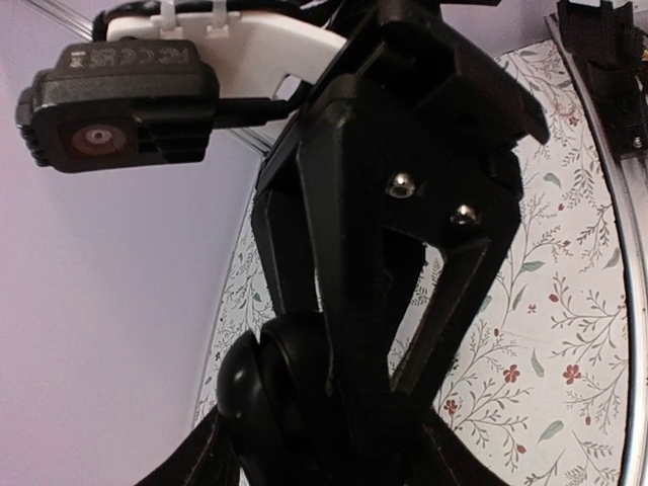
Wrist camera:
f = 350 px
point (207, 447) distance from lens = 6.6 centimeters.
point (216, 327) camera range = 69.3 centimeters.
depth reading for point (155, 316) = 62.8 centimeters.
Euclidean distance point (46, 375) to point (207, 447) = 63.2 centimeters.
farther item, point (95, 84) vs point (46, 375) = Point (46, 375).
